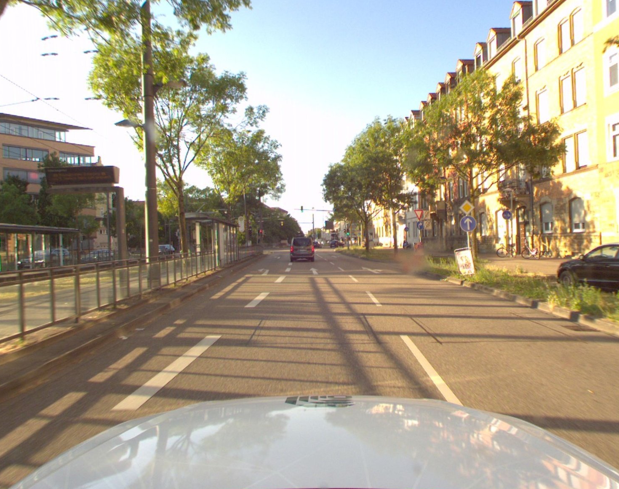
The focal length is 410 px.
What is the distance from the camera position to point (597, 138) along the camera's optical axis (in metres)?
21.4

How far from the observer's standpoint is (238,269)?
22.1 m

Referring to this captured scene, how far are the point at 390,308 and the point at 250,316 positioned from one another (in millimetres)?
3241

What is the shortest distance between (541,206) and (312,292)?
69.2 ft

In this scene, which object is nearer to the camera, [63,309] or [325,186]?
[63,309]

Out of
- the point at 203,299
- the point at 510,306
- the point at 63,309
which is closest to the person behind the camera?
the point at 63,309

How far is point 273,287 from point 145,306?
18.0 feet

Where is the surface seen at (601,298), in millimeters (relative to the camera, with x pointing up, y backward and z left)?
(-1179, -8994, -6460)

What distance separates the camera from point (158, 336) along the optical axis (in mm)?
6871

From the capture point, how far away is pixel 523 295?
10.2 metres

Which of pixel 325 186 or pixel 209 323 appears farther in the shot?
pixel 325 186

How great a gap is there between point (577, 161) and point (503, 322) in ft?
66.0

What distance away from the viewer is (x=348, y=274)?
771 inches

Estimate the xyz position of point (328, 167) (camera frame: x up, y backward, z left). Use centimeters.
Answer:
(798, -4250, -198)

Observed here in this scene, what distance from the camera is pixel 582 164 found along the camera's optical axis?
22.9m

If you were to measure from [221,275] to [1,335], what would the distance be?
12.2 m

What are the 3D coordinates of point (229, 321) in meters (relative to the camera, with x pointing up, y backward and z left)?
(-1.50, -8.11, 1.58)

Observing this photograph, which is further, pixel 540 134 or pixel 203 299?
pixel 540 134

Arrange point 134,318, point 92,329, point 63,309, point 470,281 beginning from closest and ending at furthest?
point 92,329 < point 134,318 < point 63,309 < point 470,281

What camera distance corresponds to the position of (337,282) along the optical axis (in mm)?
15412

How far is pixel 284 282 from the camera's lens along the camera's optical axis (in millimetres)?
15670

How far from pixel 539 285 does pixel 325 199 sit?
2986 centimetres

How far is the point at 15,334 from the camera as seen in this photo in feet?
19.8
